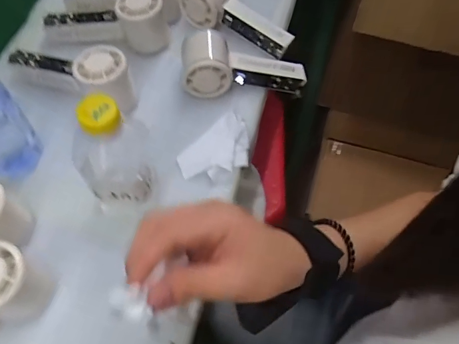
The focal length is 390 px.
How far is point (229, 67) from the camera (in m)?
0.439
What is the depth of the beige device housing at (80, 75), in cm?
43.5
